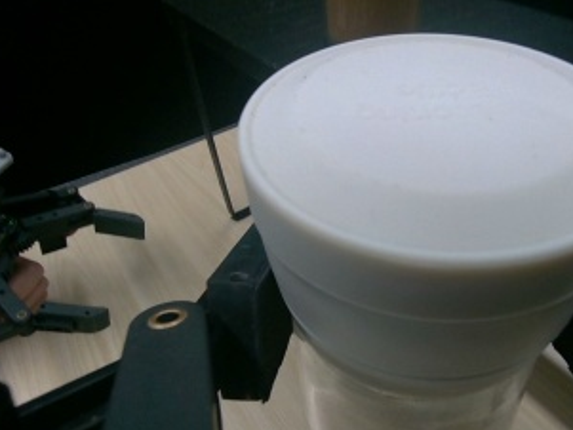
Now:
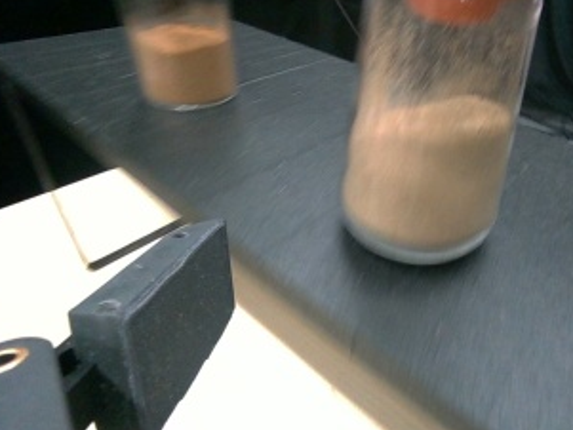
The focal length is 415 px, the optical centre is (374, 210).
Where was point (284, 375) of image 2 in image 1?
hidden
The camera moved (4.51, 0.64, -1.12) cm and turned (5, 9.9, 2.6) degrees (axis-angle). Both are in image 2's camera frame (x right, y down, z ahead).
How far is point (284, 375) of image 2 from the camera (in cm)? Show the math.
Same point in image 1: hidden, so can't triangulate
Estimated depth ≈ 35.2 cm
